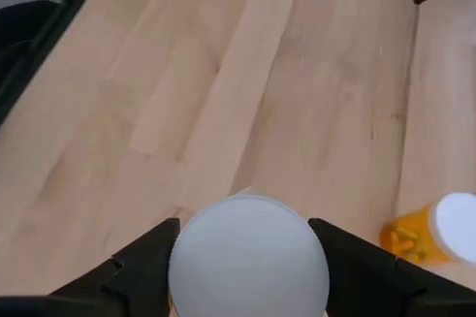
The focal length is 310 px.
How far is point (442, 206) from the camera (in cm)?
19.8
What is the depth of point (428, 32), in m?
0.344
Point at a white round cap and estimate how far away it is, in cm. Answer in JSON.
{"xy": [249, 281], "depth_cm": 9.0}
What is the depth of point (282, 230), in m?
0.095
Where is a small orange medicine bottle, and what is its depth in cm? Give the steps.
Pixel: (454, 232)
Edges: (441, 199), (444, 263)
Apparent span = √((444 - 441)² + (263 - 199)²) = 64 px
True span ≈ 4.2 cm
Distance = focal length · true span / apparent span = 310 · 4.2 / 64 = 20.3 cm
